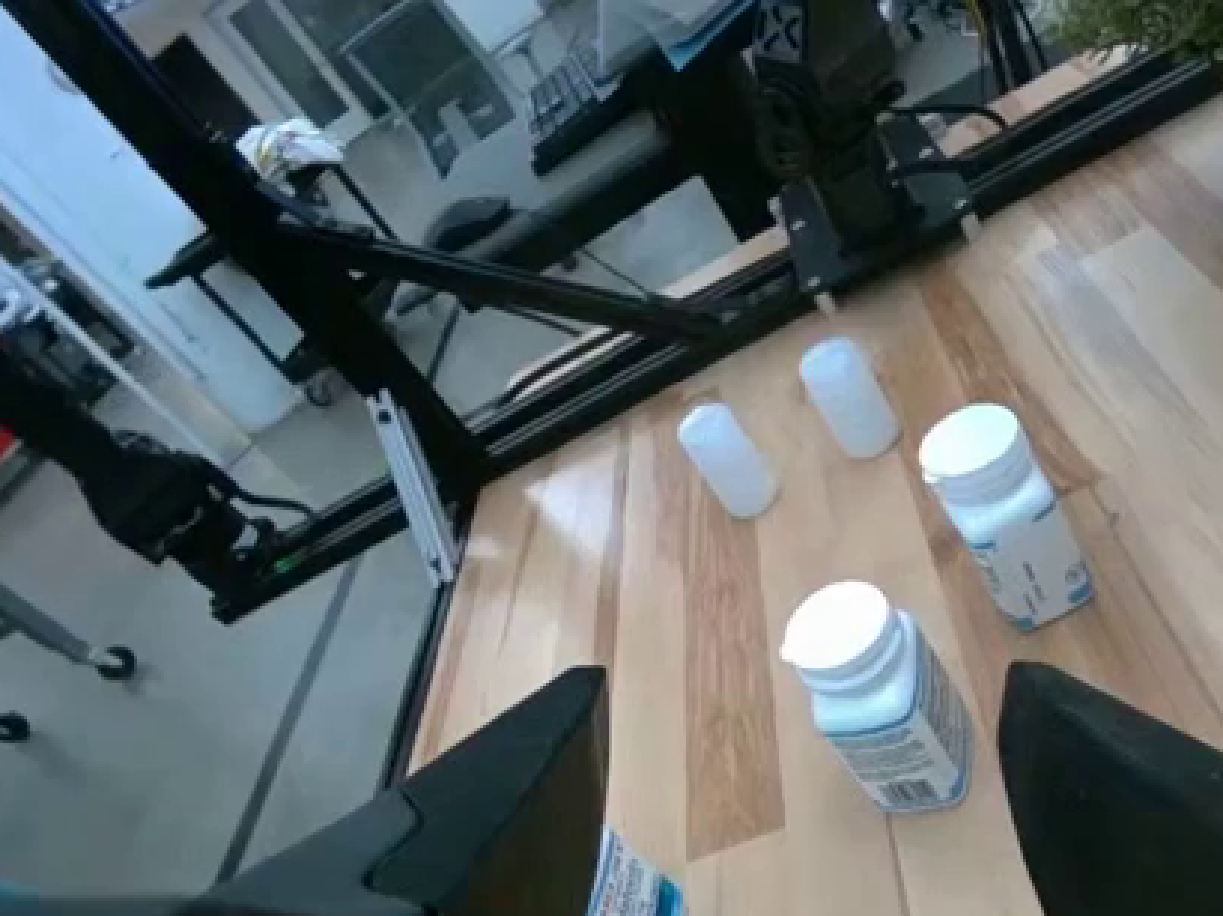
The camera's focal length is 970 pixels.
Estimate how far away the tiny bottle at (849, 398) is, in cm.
52.8
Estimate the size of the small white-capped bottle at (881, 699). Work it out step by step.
True span ≈ 9.3 cm
Edges: (817, 591), (943, 804)
Apparent span = √((943 − 817)² + (804 − 591)²) = 247 px
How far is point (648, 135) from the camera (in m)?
1.06
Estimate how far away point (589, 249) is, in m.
1.08
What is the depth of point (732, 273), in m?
0.77
